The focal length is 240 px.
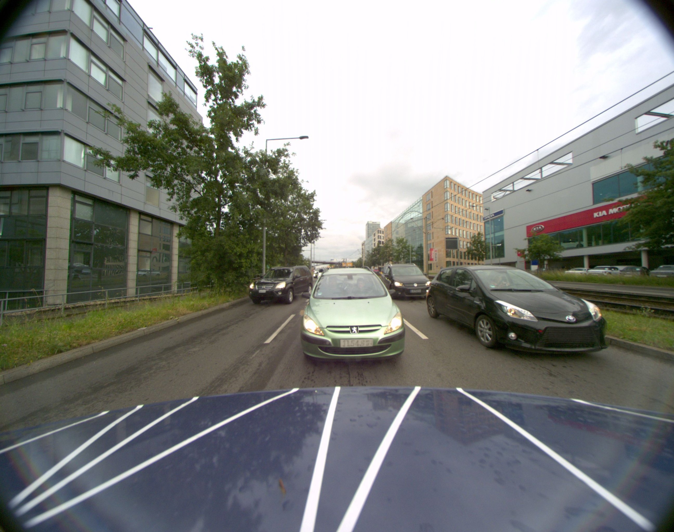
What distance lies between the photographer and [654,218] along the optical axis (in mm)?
17400

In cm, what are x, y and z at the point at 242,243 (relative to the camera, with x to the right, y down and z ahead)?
(-469, -125, 1160)

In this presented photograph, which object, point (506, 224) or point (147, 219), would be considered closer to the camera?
point (147, 219)

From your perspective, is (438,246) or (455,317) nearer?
(455,317)

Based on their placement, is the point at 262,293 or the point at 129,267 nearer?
the point at 262,293

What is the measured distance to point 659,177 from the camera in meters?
16.2

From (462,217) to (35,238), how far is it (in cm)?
8495

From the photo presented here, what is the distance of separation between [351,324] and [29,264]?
23606 millimetres

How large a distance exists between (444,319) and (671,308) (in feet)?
30.9

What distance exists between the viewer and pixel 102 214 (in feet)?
58.8

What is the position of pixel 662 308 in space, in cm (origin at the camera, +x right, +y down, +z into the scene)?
(1170, 143, 854)

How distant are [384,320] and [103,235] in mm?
23690

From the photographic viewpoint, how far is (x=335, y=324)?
143 inches

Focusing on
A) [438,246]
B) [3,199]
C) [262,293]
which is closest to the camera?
[262,293]

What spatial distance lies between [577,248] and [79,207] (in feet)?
180

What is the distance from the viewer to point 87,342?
496cm

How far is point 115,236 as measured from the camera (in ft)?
62.1

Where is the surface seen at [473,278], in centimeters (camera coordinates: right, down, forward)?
(292, 20, 510)

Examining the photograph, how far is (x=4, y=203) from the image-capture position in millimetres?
15923

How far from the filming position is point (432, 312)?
6.65 m

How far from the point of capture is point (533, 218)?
41.3 m

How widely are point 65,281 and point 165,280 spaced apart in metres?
8.77

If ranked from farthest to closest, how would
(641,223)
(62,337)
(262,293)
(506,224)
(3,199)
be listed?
1. (506,224)
2. (641,223)
3. (3,199)
4. (262,293)
5. (62,337)
